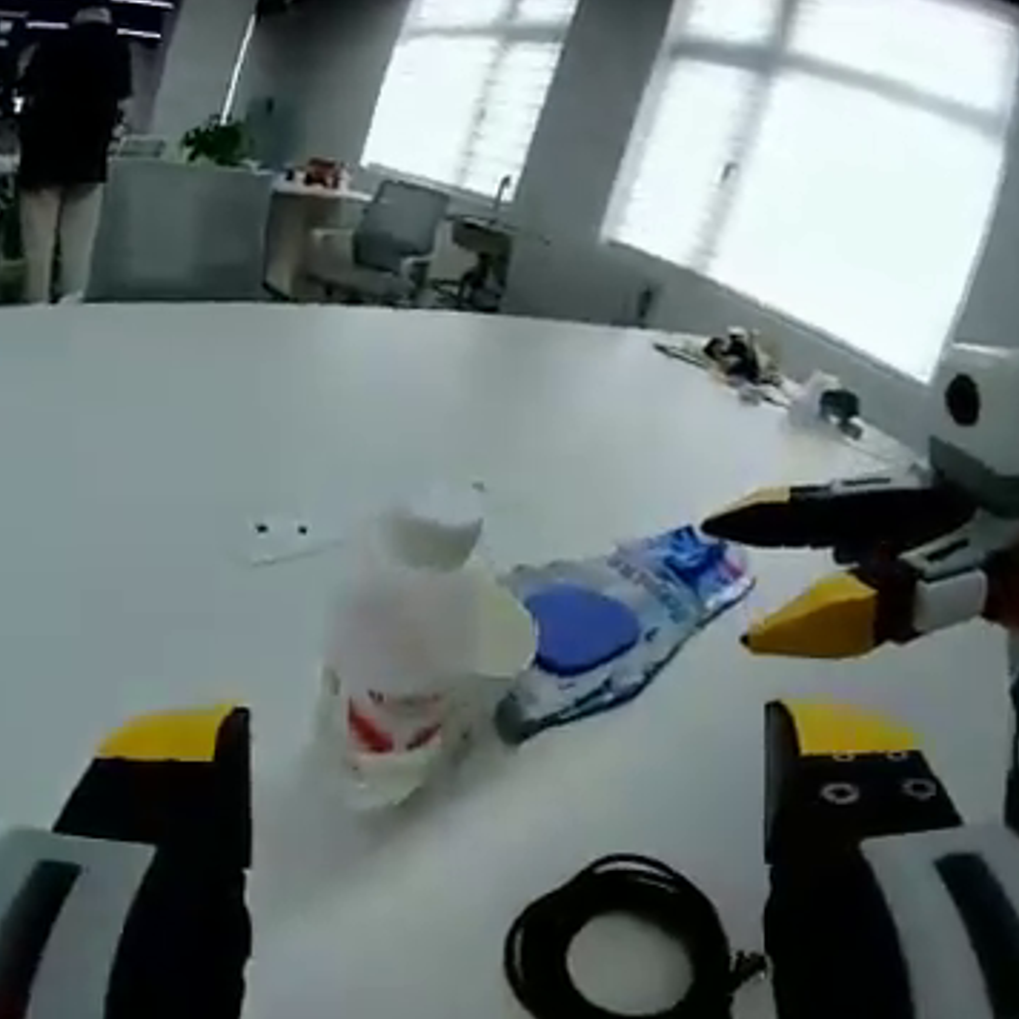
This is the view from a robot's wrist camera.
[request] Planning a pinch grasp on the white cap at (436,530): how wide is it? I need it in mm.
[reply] Around 32 millimetres, I'd say.
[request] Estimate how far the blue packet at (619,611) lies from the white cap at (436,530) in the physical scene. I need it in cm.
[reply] 30.2 centimetres or so.
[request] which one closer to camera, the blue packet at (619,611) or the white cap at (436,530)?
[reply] The white cap, I think.
